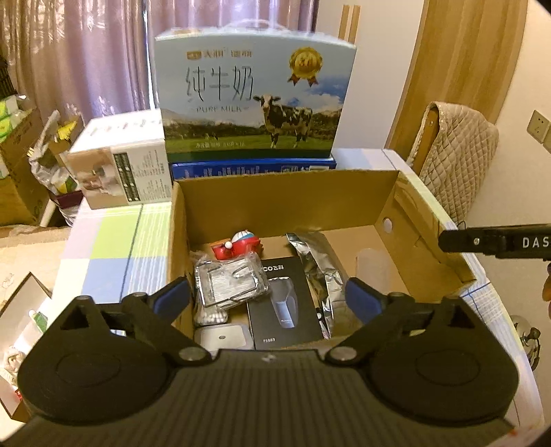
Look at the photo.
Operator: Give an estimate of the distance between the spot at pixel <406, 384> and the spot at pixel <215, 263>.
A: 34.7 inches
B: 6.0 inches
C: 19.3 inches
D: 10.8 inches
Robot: D
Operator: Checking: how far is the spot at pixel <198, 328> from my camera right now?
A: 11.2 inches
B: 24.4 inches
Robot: A
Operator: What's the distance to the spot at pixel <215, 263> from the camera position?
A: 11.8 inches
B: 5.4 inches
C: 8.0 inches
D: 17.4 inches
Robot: A
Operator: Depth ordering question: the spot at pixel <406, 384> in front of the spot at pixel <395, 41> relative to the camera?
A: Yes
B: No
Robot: A
